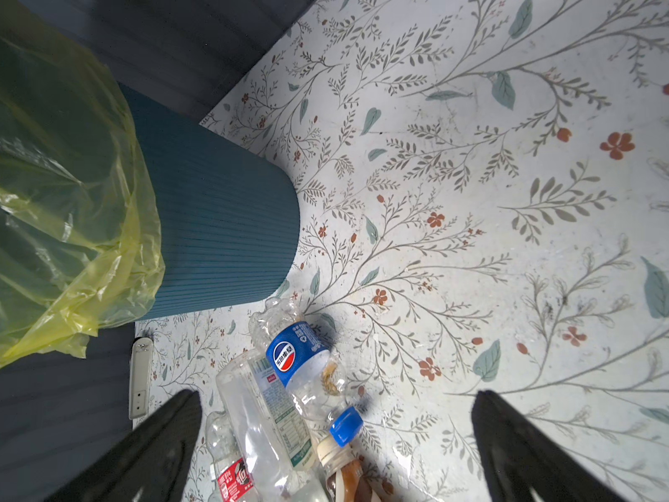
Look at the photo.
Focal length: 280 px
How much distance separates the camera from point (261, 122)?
around 44.3 cm
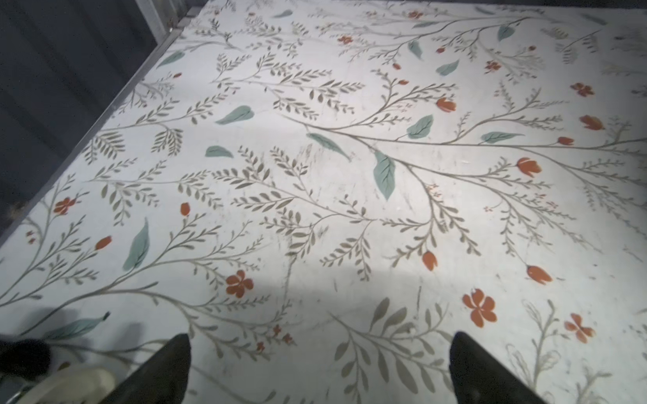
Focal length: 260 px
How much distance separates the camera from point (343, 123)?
around 21.1 cm
